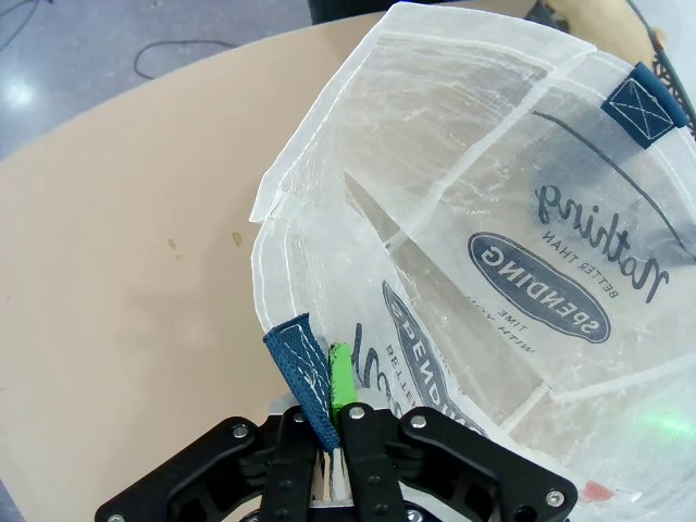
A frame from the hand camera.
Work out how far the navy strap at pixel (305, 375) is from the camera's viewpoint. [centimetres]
Maybe 11.5 cm.
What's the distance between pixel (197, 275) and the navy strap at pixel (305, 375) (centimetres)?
The distance is about 24.7 cm.
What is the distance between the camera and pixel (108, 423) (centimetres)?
Maybe 29.4 cm.
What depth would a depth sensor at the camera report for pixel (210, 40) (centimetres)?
Approximately 124.8 cm.
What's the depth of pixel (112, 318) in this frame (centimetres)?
30.6 cm from the camera.
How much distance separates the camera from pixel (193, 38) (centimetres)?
Maybe 123.3 cm.
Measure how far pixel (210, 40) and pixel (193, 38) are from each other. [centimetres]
I'd say 7.5 cm.
